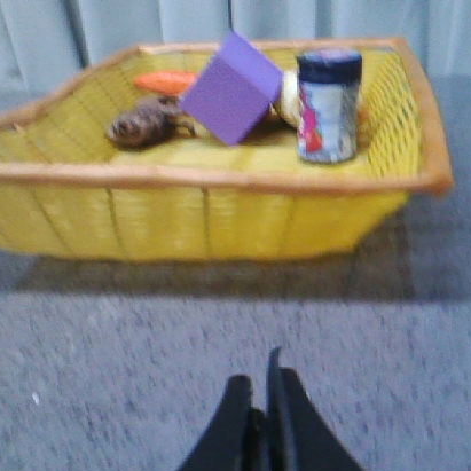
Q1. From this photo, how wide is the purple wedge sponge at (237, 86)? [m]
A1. 0.059m

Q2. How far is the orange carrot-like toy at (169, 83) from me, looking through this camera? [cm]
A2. 54.0cm

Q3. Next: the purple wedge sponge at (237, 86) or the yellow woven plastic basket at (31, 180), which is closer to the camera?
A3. the yellow woven plastic basket

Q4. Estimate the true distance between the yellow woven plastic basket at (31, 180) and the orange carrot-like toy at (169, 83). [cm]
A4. 31.0cm

